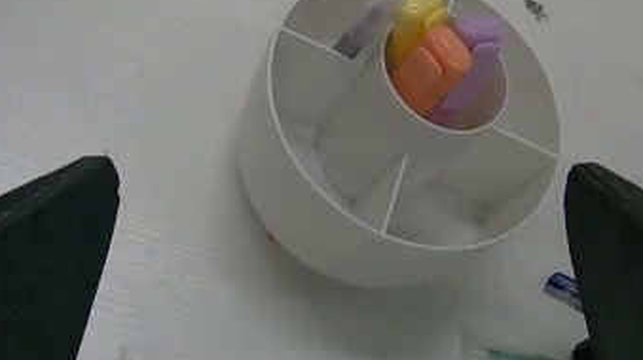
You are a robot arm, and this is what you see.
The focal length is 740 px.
- How far does the hand have to reach forward to get level with the blue pen @ (558, 287)? (Unit: inches)
- ~4 in
- For alignment with the blue pen @ (558, 287), what lateral step should the arm take? (Unit: inches)
- 5 in to the right
- How much distance separates the camera from the pink marker @ (467, 91)? (Unit: inches)
- ~13 in
